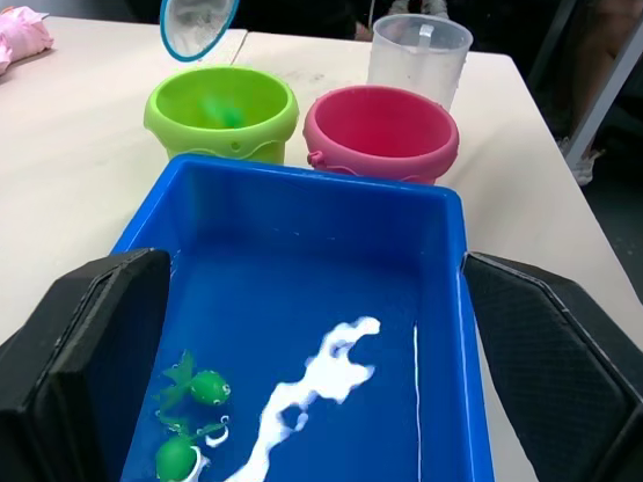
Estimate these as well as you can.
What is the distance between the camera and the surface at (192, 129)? About 28.7 cm.
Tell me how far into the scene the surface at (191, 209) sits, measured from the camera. About 29.6 cm.
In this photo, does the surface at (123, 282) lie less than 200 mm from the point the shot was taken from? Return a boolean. True
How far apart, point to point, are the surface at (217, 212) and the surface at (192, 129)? About 5.6 cm.
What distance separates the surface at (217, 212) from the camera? About 30.2 cm.
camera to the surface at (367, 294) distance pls About 29.1 cm.
